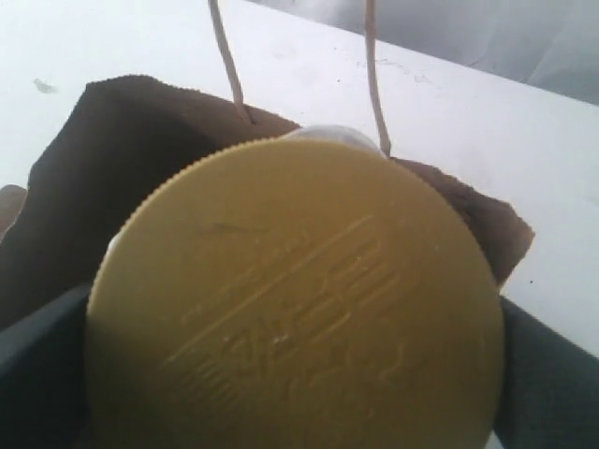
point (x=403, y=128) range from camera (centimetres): 51.2
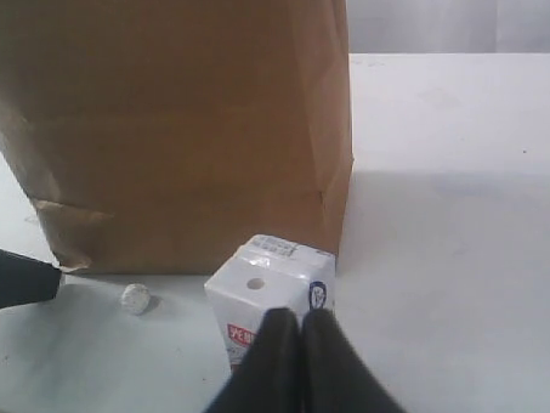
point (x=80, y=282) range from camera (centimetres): 44.6
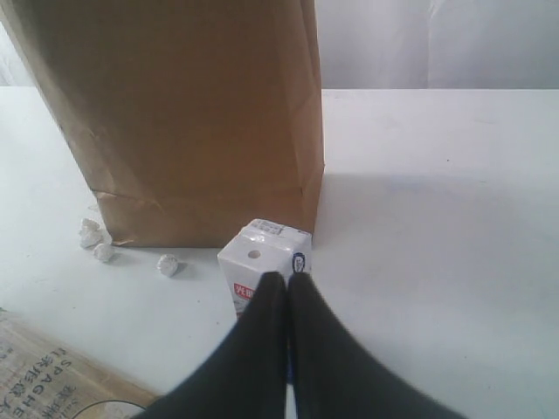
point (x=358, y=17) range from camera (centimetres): 73.8
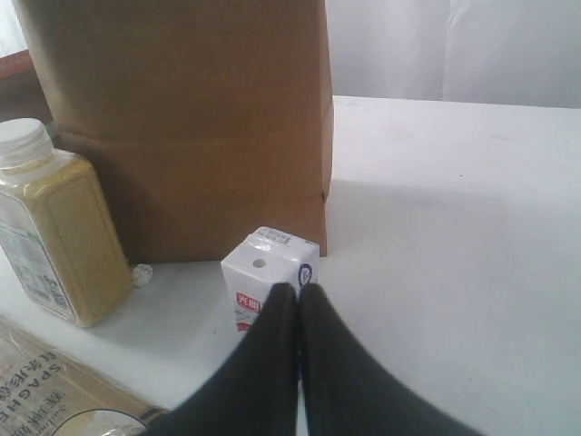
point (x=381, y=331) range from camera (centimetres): 33.9
